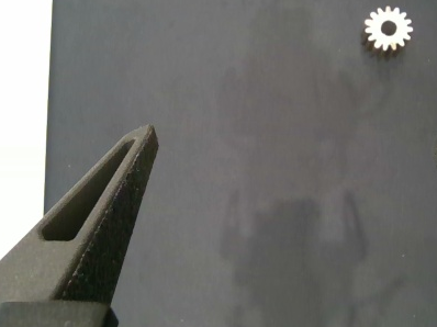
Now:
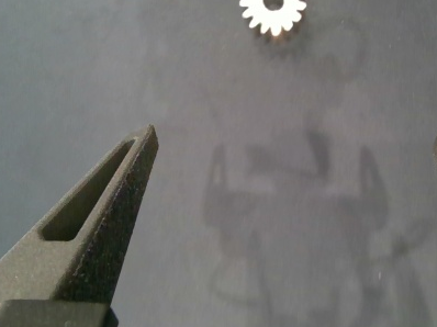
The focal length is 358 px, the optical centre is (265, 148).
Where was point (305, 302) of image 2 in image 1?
[338, 257]
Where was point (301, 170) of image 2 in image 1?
[367, 154]
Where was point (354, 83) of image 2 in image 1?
[425, 105]
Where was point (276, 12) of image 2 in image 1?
[387, 37]
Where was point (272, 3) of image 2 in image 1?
[386, 31]
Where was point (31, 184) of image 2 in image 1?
[164, 100]
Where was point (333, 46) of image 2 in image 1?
[417, 74]
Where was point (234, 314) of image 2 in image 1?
[279, 249]
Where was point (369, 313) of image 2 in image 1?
[385, 283]
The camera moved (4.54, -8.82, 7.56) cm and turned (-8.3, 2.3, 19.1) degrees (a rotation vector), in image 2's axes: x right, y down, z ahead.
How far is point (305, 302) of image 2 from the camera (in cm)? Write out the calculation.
Same point in image 1: (338, 257)
Lens distortion: small
Without the rotation = (338, 257) rotated by (8.3, -2.3, -19.1) degrees = (344, 176)
Parallax in y = 176 - 302 = -126 px
Pixels from centre = 176 - 148 = 28 px
Depth = (focal length * move down - pixels from centre * move ahead) / parallax = (358 * (-8.82) - 28 * 7.56) / (-126) = (-3157.56 - 211.68) / (-126) = -3369.24 / (-126) = 26.7 cm
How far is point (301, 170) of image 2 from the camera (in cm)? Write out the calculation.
Same point in image 1: (367, 154)
Lens distortion: small
Without the rotation = (367, 154) rotated by (8.3, -2.3, -19.1) degrees = (341, 71)
Parallax in y = 71 - 170 = -99 px
Pixels from centre = 71 - 148 = -77 px
Depth = (focal length * move down - pixels from centre * move ahead) / parallax = (358 * (-8.82) - (-77) * 7.56) / (-99) = (-3157.56 - (-582.12)) / (-99) = -2575.44 / (-99) = 26.0 cm
